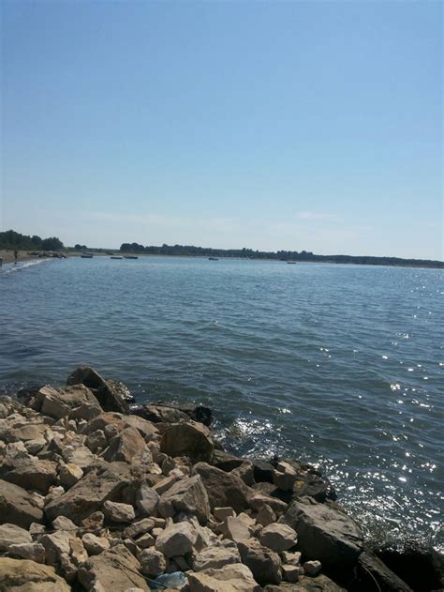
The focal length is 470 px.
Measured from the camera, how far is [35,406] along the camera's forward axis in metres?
11.0

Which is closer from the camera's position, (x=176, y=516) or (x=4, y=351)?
(x=176, y=516)

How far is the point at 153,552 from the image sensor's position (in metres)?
5.54

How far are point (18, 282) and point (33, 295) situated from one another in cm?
1231

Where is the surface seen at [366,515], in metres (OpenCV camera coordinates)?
(2.69, 4.08, 8.66)

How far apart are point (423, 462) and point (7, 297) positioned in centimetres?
3401

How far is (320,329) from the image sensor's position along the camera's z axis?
92.6ft

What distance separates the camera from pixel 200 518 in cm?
669

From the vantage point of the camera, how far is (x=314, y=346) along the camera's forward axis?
74.8 ft

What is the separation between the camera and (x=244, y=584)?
5.20m

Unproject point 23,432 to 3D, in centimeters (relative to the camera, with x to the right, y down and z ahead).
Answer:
(-376, 258, 884)

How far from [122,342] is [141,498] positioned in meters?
15.5

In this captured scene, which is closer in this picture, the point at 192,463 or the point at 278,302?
the point at 192,463

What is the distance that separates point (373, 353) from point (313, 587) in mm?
17704

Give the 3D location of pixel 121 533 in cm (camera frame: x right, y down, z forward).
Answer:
(-130, 307, 604)

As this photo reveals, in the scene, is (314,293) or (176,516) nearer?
(176,516)

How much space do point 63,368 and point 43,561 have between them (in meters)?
12.3

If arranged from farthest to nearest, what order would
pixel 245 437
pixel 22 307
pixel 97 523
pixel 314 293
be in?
pixel 314 293 > pixel 22 307 > pixel 245 437 > pixel 97 523

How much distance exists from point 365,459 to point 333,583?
528 centimetres

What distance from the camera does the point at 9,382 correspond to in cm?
1495

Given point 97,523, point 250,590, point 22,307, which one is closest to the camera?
point 250,590

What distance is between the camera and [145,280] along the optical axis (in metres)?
72.6

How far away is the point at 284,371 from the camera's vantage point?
58.3ft
